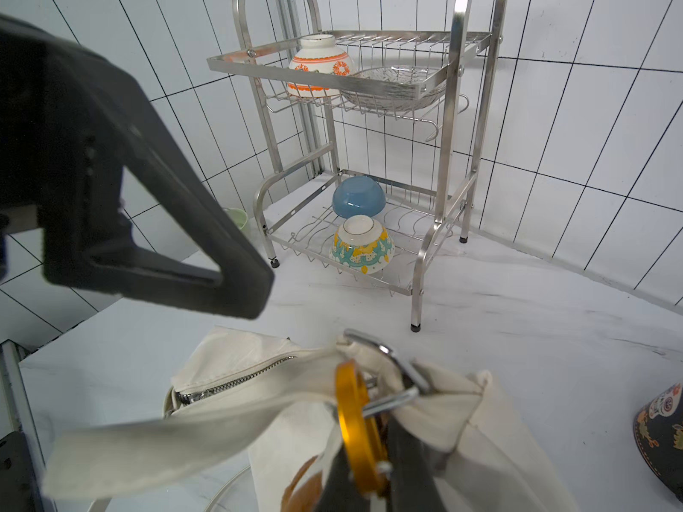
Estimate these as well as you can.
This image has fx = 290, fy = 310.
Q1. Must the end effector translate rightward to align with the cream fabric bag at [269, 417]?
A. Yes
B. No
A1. B

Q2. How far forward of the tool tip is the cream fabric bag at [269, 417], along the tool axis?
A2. 0.006 metres

